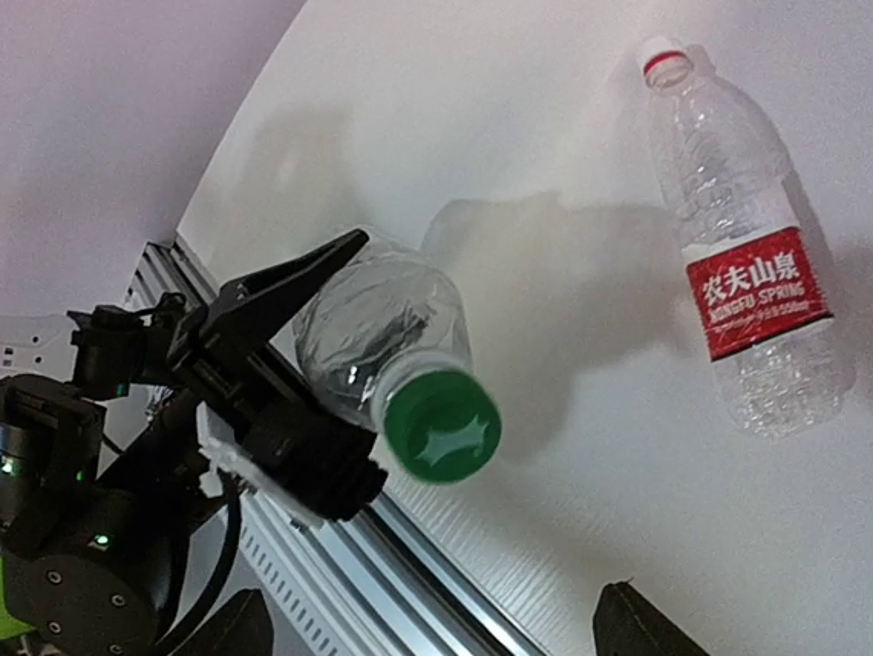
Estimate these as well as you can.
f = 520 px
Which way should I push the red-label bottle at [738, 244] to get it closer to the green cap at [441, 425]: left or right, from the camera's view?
left
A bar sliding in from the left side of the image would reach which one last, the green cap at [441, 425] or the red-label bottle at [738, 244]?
the red-label bottle
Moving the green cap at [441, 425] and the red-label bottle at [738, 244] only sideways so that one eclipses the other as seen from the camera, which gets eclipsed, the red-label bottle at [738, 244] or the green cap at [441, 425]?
the red-label bottle
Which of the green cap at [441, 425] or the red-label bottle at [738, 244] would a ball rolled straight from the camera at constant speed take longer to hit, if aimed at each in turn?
the red-label bottle
